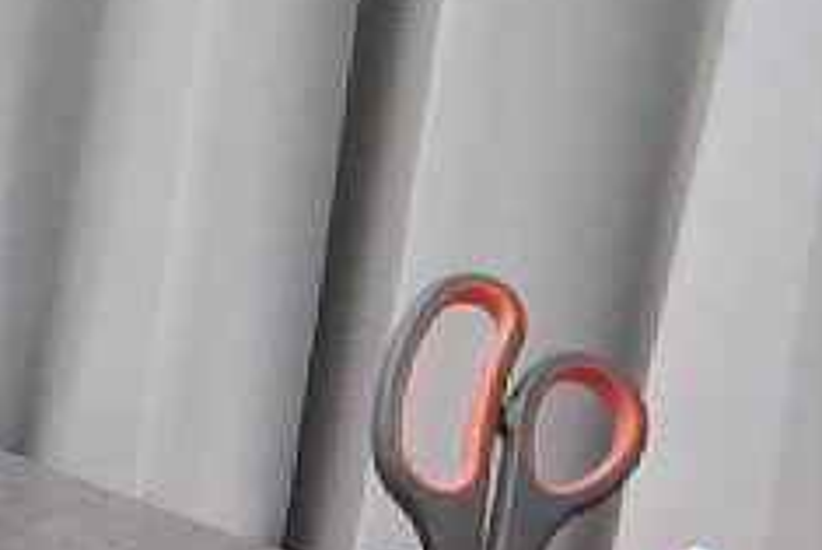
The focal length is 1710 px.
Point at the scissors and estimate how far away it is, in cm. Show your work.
Pixel: (494, 499)
Endpoints: (376, 404), (561, 524)
Size in the image = sqrt((561 - 376)^2 + (524 - 404)^2) = 221 px
Physical size: about 6.0 cm
Distance = focal length * physical size / size in the image = 1710 * 6.0 / 221 = 46.4 cm
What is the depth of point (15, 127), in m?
0.802
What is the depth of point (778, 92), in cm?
64.5
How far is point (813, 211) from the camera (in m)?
0.637
